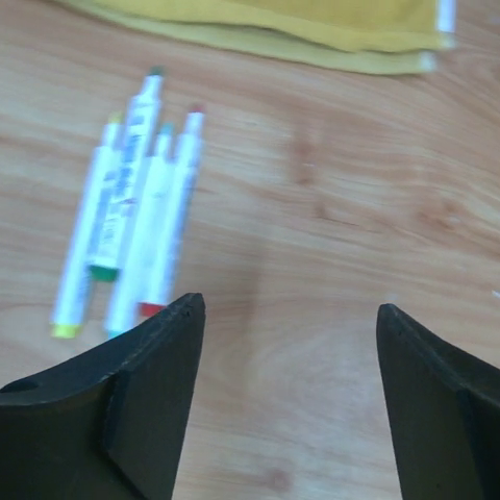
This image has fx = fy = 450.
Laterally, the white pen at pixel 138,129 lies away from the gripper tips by 7.7 cm left.
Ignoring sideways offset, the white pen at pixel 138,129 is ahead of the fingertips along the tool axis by 10.7 cm.
